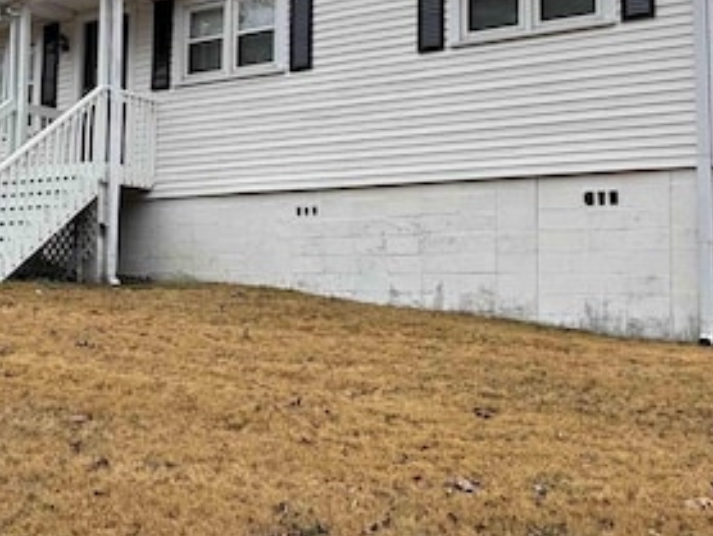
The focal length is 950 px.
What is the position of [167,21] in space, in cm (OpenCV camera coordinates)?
(-259, -338, 1273)

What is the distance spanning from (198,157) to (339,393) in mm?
6486

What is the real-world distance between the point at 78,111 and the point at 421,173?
14.3ft

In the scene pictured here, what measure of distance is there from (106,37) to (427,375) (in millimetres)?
7129

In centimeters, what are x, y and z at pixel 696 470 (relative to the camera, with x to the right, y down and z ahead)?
(180, 107, 535)

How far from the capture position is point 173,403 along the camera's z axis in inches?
241

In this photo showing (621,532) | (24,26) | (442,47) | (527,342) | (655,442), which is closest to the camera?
(621,532)

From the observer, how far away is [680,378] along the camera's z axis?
732 cm

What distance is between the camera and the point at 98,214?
11900mm

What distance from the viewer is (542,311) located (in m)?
10.1

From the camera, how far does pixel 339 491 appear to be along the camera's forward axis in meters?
4.89

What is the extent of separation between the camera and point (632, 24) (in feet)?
31.9

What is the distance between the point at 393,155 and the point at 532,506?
6699mm

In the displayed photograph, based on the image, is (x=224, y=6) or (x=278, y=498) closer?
(x=278, y=498)

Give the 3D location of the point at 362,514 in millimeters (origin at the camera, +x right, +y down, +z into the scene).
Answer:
(20, 1163, 4636)

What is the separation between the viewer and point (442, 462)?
209 inches

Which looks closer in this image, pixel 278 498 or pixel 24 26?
pixel 278 498

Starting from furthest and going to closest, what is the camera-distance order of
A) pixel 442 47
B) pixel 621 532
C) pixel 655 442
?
pixel 442 47 → pixel 655 442 → pixel 621 532

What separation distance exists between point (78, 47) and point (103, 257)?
139 inches

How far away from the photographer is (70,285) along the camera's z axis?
11.1 meters

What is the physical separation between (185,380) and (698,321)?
17.3 ft

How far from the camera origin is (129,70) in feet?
42.9

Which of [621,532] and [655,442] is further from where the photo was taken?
[655,442]
